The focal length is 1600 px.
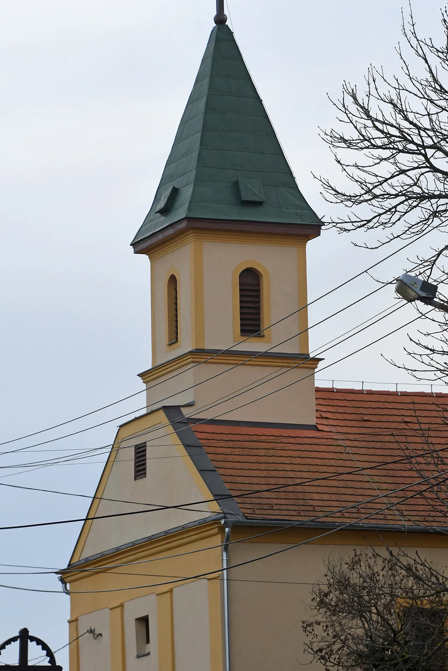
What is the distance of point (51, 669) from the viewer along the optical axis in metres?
28.0

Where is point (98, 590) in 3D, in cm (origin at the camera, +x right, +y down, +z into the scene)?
(-266, 541, 3391)

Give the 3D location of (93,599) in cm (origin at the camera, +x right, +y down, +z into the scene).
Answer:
(-279, 563, 3413)

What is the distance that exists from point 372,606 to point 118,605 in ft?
28.6

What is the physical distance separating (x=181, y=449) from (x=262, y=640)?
429 centimetres

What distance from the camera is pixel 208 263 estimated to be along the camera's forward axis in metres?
34.0

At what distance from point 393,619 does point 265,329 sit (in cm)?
759

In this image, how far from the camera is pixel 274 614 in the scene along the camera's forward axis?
97.6 feet

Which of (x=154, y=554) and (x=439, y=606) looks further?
(x=154, y=554)

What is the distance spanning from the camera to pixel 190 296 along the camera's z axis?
111 feet

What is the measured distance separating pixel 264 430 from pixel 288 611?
452 cm

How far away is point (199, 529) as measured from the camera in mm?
30197

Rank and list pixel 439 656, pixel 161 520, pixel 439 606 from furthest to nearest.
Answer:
pixel 161 520
pixel 439 656
pixel 439 606

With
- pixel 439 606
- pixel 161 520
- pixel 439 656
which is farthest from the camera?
pixel 161 520

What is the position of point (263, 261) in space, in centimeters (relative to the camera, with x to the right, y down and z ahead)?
(84, -160, 3440)

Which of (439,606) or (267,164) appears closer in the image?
(439,606)

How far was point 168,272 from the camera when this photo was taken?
35107 mm

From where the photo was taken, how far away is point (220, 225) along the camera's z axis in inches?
1339

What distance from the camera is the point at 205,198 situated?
34.1 m

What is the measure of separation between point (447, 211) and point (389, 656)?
7.73 meters

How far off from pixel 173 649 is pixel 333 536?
12.4 ft

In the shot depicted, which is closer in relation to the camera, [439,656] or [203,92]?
[439,656]

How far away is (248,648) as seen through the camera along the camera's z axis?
29.3 meters
